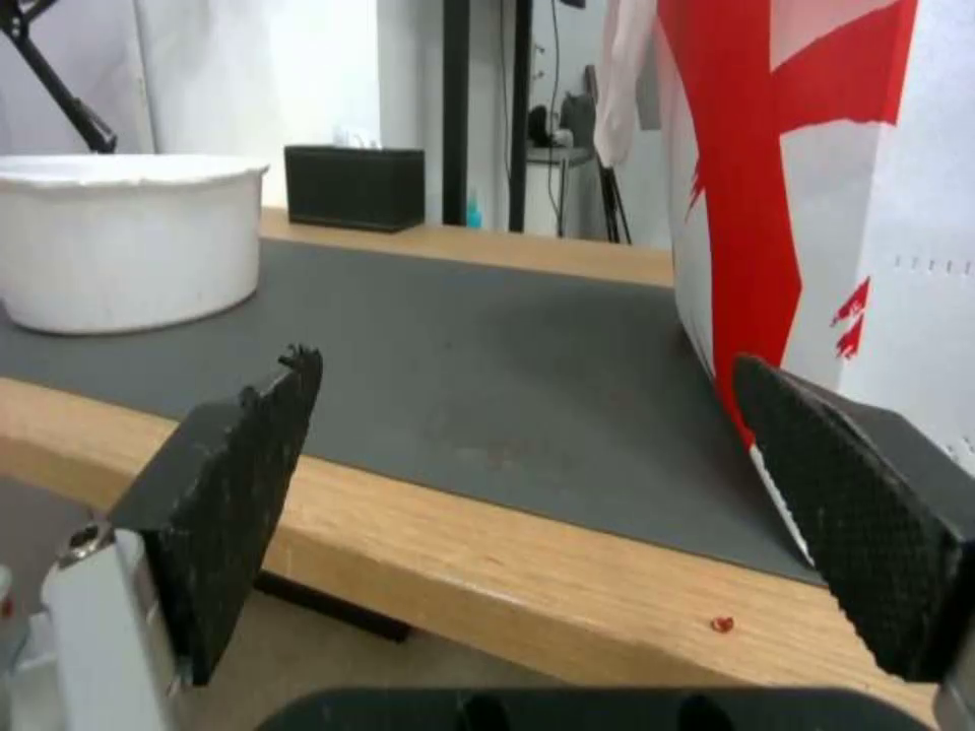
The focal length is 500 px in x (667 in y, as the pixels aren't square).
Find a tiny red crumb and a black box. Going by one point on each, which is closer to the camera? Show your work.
Tiny red crumb: pixel (722, 625), depth ≈ 20.2 cm
Black box: pixel (340, 186), depth ≈ 80.6 cm
Depths: 20.2 < 80.6
Closer: tiny red crumb
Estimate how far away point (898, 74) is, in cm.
17.5
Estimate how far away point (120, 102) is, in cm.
101.0
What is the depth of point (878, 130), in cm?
18.0
